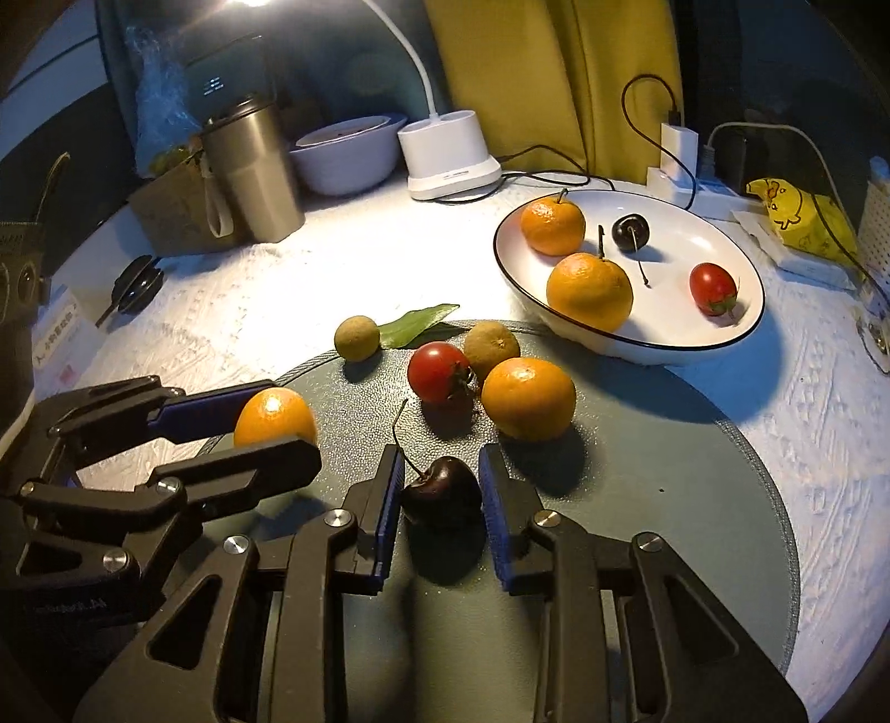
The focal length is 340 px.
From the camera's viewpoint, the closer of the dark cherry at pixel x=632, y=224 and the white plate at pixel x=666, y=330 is the white plate.
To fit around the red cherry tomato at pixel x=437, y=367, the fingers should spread 26 millimeters.
